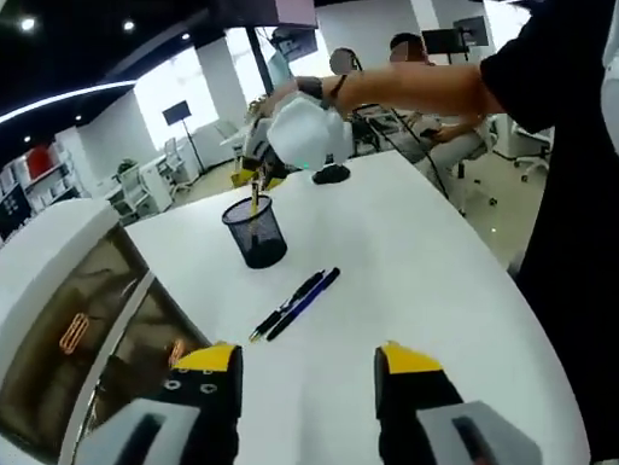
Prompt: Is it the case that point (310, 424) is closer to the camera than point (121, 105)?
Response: yes

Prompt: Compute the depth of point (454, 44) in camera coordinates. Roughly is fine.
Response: about 211 centimeters

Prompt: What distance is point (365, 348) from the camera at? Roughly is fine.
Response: about 25 centimeters

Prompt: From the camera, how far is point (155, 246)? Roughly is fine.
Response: about 64 centimeters

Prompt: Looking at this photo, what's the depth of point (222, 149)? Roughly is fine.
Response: about 462 centimeters

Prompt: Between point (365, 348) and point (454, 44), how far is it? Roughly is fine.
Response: about 352 centimeters

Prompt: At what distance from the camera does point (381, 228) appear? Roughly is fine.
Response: about 43 centimeters

